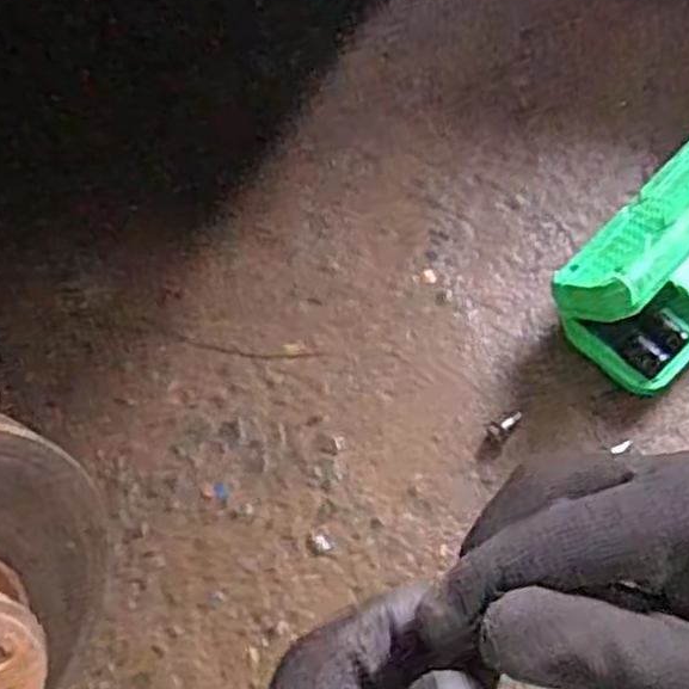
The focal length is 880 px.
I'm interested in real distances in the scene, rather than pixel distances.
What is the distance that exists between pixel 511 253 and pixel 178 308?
10.19 inches

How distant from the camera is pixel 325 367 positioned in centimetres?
66.8

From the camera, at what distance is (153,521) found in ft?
2.140

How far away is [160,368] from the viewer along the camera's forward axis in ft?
2.302

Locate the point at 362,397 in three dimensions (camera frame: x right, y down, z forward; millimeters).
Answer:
(15, 40, 657)

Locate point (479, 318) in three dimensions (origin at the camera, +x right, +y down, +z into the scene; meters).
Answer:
(0.104, -0.019, 0.676)

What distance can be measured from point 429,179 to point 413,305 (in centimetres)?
10.4

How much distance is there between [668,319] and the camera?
0.616 metres

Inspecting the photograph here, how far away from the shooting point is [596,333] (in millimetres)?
624

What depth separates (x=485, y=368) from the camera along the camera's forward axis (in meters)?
0.657

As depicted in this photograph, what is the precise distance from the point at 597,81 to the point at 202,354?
0.387m

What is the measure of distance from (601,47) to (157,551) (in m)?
0.533

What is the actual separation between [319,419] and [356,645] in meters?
0.429

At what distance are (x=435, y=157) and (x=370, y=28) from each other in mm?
122

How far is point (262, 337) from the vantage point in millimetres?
701

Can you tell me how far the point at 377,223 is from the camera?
72.3 cm

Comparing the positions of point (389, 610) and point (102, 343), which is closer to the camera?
point (389, 610)

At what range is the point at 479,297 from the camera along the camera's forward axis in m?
0.682

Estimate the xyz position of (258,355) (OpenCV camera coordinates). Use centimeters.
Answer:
(-6.1, 1.1, 69.3)
